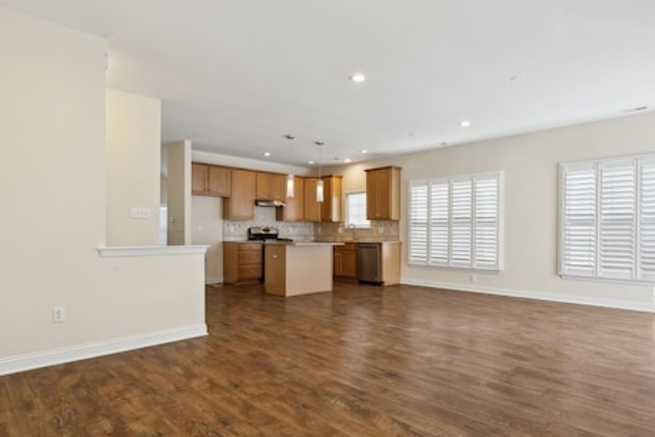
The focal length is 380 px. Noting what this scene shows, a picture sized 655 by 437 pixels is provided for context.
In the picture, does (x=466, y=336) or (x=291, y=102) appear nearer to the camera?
(x=466, y=336)

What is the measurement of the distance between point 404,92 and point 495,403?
367cm

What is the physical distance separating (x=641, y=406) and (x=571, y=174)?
15.2 feet

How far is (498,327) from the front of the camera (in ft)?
14.6

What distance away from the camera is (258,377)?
2865 mm

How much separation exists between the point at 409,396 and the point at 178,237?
5.54 meters

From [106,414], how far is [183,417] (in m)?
0.48

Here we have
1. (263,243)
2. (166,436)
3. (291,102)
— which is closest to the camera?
(166,436)

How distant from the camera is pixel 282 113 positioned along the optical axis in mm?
5694

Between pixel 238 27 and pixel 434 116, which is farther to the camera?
pixel 434 116

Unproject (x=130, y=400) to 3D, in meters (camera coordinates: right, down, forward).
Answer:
(-1.29, 1.20, 2.46)

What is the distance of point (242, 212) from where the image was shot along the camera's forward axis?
8565mm

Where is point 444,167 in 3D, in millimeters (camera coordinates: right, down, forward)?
(2388, -1012, 7876)

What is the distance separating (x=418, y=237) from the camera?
8164mm

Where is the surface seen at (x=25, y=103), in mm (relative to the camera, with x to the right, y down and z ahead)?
(-2417, -909, 3203)

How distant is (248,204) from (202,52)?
16.6ft

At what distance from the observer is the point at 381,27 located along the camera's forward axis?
3.35 meters

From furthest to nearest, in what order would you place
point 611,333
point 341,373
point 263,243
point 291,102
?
1. point 263,243
2. point 291,102
3. point 611,333
4. point 341,373

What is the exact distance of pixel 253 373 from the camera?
2956 mm

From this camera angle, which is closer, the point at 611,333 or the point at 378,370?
the point at 378,370

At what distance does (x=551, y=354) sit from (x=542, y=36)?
9.32ft

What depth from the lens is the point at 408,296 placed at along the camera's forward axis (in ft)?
22.2

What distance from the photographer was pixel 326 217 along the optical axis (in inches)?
383
